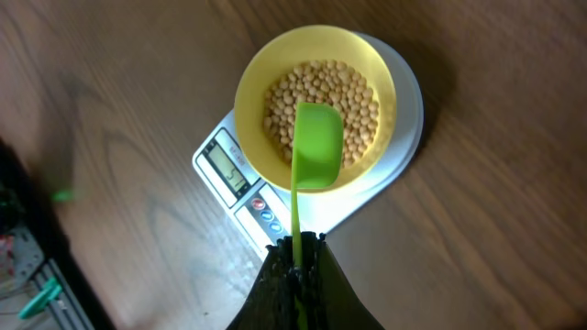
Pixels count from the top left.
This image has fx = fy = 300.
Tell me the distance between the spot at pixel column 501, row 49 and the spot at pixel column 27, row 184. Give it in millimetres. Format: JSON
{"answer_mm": 616}
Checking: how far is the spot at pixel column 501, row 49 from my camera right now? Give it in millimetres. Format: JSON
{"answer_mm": 243}
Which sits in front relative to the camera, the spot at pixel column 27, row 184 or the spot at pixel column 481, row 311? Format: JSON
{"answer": "spot at pixel column 481, row 311"}
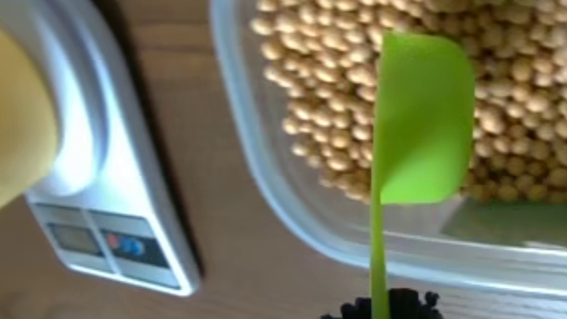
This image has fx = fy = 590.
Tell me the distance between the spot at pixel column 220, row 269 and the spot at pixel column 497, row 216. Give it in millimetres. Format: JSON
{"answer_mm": 236}
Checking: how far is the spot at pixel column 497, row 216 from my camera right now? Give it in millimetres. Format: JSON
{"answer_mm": 174}
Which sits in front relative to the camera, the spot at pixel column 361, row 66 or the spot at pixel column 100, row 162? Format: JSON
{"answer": "spot at pixel column 361, row 66"}
